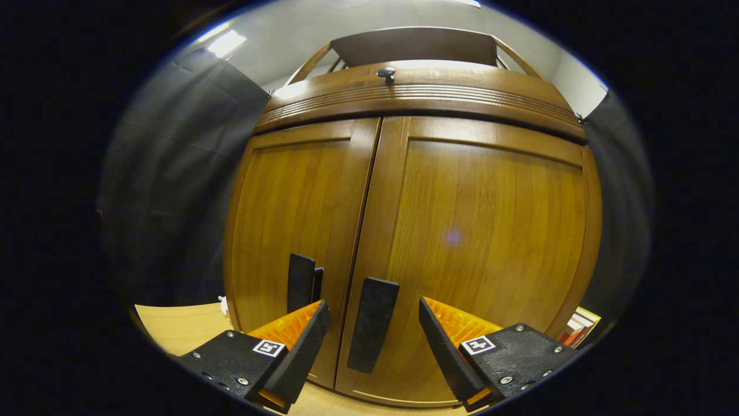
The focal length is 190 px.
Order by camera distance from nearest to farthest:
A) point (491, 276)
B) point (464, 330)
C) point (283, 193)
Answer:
point (464, 330)
point (491, 276)
point (283, 193)

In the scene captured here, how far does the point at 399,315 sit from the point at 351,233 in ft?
0.38

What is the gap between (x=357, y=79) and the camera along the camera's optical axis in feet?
0.83

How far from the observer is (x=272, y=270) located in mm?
239

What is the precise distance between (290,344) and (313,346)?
0.96 inches

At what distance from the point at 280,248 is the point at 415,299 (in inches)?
7.48

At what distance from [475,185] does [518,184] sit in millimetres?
50

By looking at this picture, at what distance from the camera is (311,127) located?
25.3cm

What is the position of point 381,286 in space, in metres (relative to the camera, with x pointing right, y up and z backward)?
(0.010, -0.078, -0.152)

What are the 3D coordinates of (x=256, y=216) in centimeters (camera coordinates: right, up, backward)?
(-18.2, -1.4, -26.3)

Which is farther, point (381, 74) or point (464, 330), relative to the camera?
point (381, 74)

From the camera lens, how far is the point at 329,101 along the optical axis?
254mm

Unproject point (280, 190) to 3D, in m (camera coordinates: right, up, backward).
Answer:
(-0.130, 0.029, -0.252)

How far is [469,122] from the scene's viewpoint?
0.561 feet

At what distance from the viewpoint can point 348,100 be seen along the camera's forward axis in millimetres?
240

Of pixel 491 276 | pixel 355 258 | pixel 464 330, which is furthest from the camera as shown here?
pixel 355 258

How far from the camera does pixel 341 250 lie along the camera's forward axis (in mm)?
205

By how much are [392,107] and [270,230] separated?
0.841 feet

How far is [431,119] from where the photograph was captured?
0.623ft

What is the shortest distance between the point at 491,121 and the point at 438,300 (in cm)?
23.6

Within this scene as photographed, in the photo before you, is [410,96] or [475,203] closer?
[475,203]

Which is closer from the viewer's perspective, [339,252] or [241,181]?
[339,252]

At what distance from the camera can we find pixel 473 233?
6.20 inches
